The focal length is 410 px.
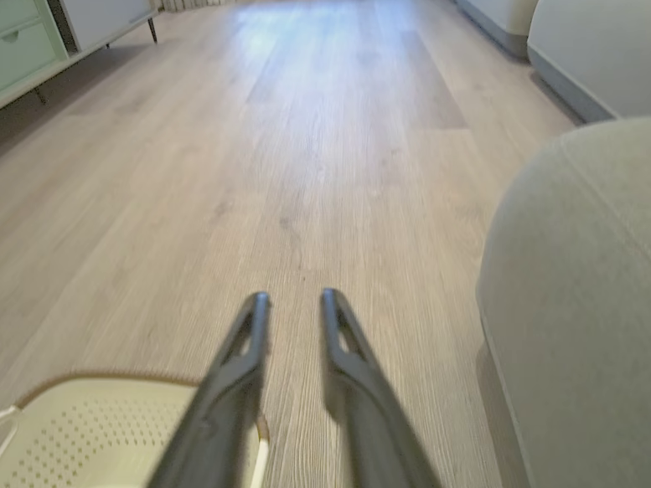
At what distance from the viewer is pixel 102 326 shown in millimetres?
743

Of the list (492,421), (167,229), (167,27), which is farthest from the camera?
(167,27)

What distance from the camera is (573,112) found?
1.319 metres

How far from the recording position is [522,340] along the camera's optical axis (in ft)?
1.447

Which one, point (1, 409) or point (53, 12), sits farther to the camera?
point (53, 12)

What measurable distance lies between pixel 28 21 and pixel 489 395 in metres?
1.857

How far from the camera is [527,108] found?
4.486ft

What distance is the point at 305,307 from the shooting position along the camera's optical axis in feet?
2.488

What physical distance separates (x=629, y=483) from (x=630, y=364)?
7.2 centimetres

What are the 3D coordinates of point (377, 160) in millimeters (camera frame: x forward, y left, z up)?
(1171, -142, 230)

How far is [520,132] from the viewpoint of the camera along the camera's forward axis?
4.064 ft

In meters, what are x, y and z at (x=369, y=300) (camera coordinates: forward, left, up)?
(0.764, -0.077, -0.102)

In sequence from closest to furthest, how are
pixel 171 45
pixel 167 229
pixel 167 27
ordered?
pixel 167 229
pixel 171 45
pixel 167 27

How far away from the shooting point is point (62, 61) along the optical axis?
1.595 meters

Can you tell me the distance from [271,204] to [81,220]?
1.610ft

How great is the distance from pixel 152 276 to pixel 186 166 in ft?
1.575

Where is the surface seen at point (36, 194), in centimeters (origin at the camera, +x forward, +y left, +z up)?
(114.7, 84.3, 14.3)

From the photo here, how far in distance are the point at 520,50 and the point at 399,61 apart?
18.64 inches

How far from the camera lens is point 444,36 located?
2.092 m

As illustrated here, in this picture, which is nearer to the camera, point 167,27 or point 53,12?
point 53,12

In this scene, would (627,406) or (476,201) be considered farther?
(476,201)

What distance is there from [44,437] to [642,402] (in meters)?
0.580

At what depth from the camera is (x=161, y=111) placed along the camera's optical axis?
158.9 centimetres
